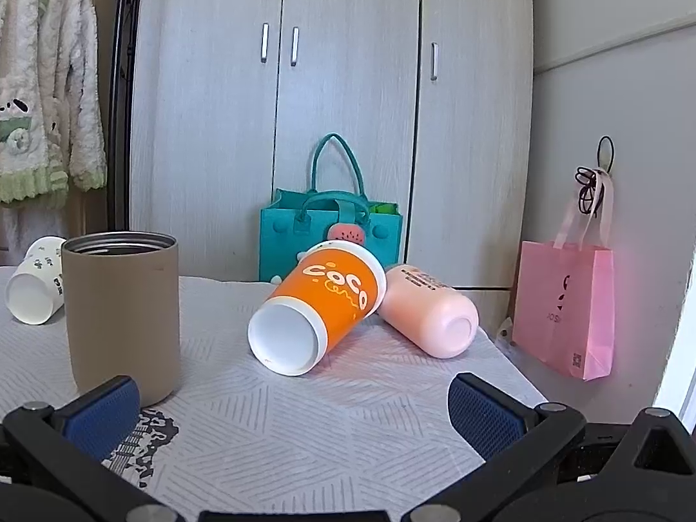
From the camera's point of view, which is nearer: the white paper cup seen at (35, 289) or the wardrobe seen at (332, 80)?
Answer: the white paper cup
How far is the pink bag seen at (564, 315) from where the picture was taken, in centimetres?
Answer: approx. 91.2 centimetres
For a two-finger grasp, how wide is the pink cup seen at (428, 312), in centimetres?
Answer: approx. 5.8 centimetres
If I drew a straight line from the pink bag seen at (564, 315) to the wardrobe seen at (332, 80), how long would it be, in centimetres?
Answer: approx. 77.1 centimetres
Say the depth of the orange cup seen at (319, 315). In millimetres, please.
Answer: approx. 351 millimetres
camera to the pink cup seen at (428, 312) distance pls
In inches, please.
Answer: approx. 15.5 inches
